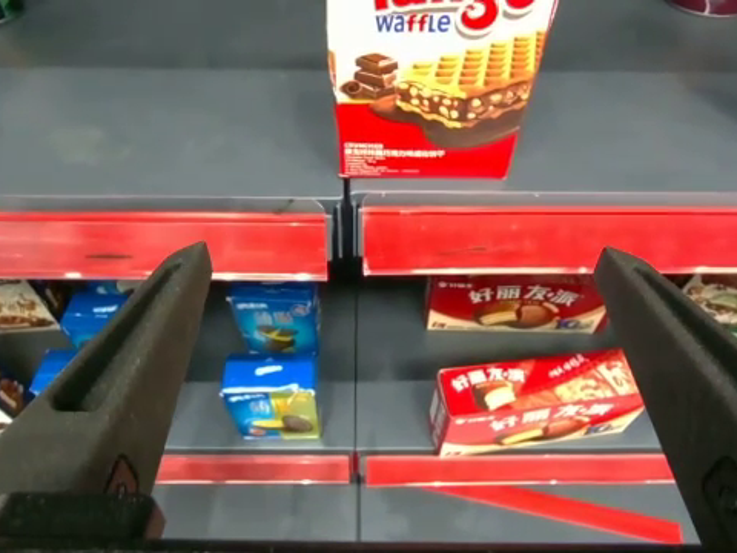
1. Point [9, 463] further away than point [189, 289]?
no
2. From the camera's viewpoint, is point [424, 246] closer in than point [263, 327]?
yes
3. How much further away from here is point [229, 324] than point [128, 423]?
58.5 centimetres
4. Please compute the straight-line distance between point [229, 324] and point [189, 289].
57.8 centimetres
5. Where along the depth axis is point [478, 163], counting from the camera?
27.5 centimetres
6. Roughly how far is point [128, 423] from point [263, 327] in the actual scene?
52.1 centimetres
7. What distance separates point [9, 463] from point [478, 163]?
25.0 centimetres
